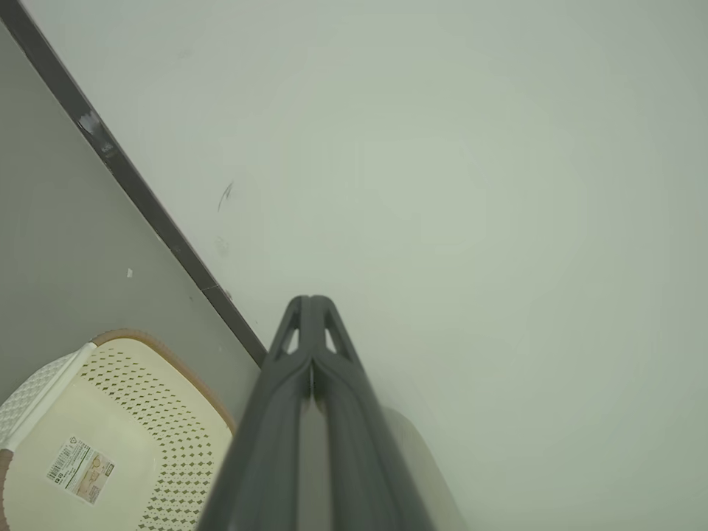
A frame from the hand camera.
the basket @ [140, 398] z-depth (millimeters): 456
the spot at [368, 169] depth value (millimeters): 526
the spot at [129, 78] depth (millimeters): 475
